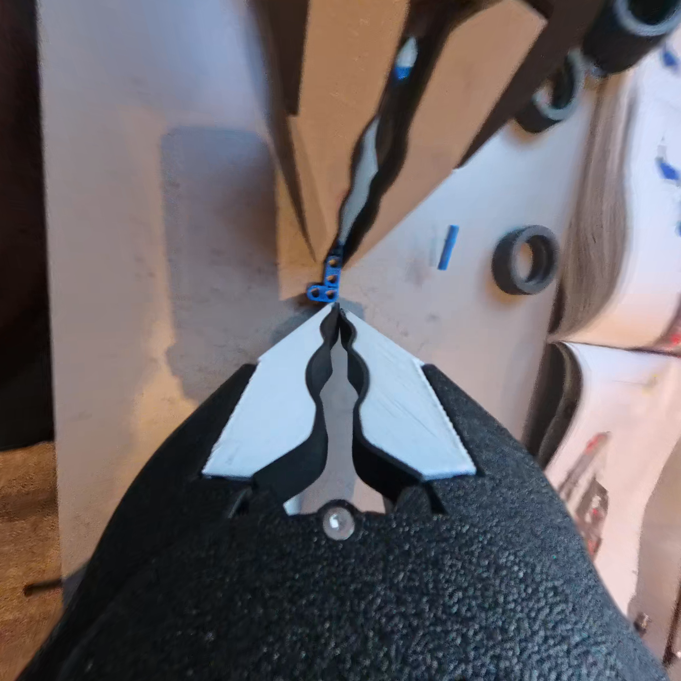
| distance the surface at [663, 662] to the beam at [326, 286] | 612 mm |
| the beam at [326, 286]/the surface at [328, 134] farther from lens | The beam at [326, 286] |
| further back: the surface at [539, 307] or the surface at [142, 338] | The surface at [539, 307] |
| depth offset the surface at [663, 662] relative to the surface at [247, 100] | 219 mm |
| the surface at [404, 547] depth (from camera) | 49 mm |
